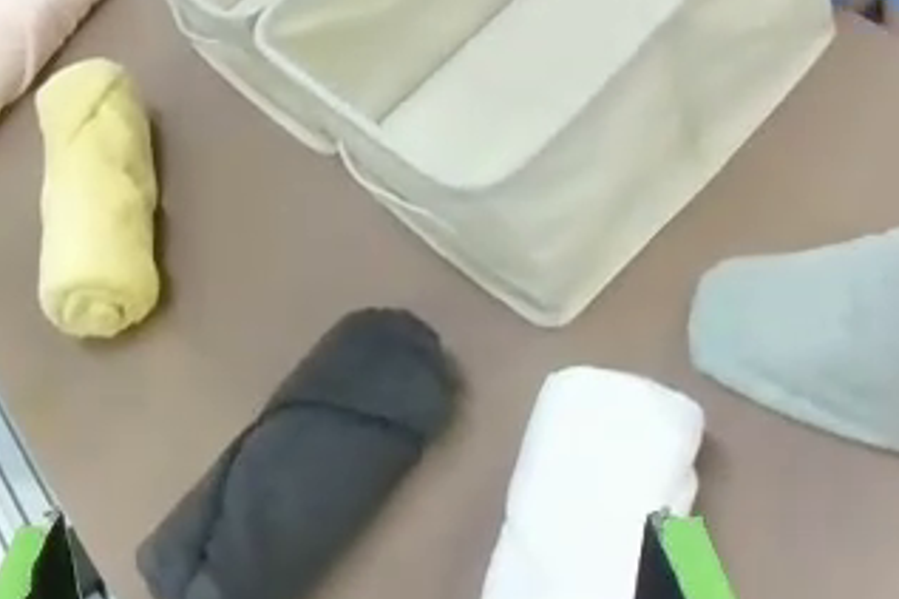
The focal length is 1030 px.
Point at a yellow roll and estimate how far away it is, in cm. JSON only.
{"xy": [100, 282], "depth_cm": 66.5}
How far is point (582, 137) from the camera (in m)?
0.490
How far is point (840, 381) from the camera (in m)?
0.443
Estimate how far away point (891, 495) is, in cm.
45.6
